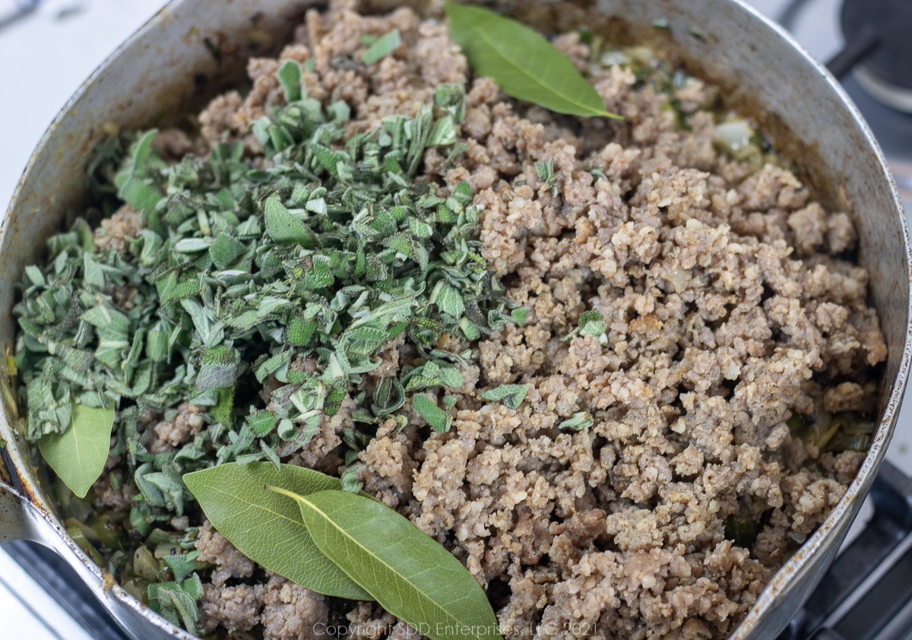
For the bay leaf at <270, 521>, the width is 0.033 m.
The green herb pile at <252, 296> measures 0.158 m across.
